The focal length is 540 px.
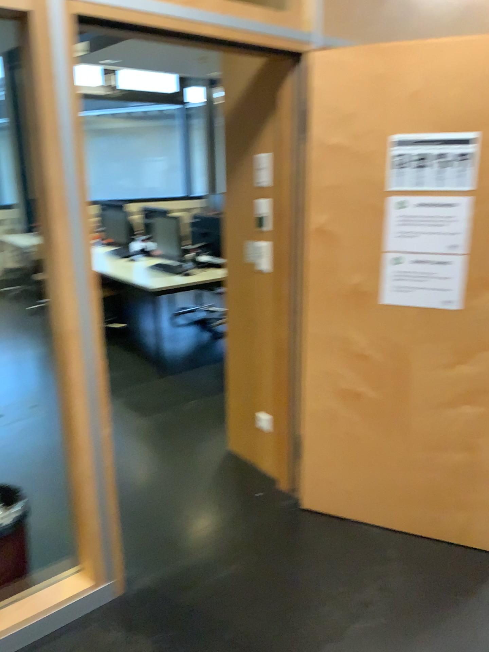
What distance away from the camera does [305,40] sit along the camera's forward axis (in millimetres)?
2109

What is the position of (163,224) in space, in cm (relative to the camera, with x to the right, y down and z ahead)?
(-67, -79, 452)

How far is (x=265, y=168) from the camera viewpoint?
2.44 m

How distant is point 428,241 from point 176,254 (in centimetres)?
281

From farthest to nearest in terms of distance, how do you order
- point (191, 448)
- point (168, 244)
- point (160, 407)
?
point (168, 244) > point (160, 407) > point (191, 448)

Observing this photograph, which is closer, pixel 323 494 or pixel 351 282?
pixel 351 282

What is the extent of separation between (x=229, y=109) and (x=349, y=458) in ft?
5.64

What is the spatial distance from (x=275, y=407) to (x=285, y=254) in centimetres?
77

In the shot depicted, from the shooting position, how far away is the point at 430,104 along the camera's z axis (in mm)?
1952

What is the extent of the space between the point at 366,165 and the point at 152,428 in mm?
2121

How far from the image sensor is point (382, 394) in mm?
2307

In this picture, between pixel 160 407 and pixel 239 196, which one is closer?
pixel 239 196

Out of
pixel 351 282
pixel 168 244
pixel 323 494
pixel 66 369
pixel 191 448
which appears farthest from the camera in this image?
pixel 168 244

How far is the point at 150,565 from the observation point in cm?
224

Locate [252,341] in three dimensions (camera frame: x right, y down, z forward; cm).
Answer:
(4, 11, 275)

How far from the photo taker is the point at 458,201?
200 centimetres

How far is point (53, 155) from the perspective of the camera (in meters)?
1.62

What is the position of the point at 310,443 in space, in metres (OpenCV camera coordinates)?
(0.31, 0.57, 2.49)

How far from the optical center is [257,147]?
2461 mm

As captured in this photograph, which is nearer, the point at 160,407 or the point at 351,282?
the point at 351,282

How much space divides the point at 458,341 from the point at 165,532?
1.51 m

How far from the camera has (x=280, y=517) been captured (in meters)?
2.54

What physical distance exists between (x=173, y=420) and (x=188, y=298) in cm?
135
